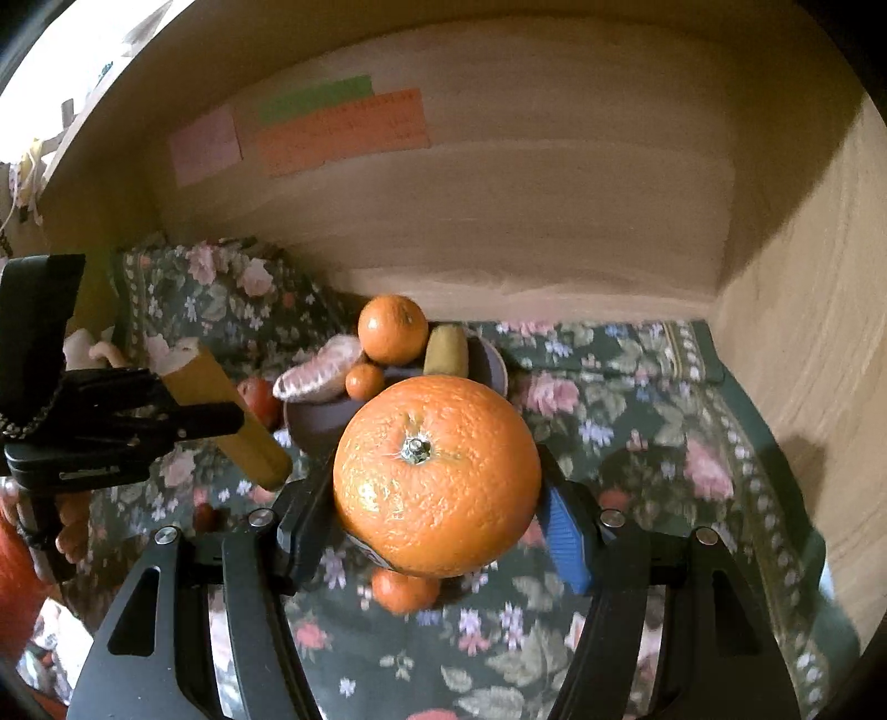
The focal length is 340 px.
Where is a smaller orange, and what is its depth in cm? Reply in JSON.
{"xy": [365, 381], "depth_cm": 28.2}
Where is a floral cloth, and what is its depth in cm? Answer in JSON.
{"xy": [638, 411], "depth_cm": 24.9}
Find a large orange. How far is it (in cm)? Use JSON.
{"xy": [436, 471], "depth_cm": 8.2}
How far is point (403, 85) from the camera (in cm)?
23.9
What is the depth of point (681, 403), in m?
0.25
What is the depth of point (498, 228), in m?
0.32
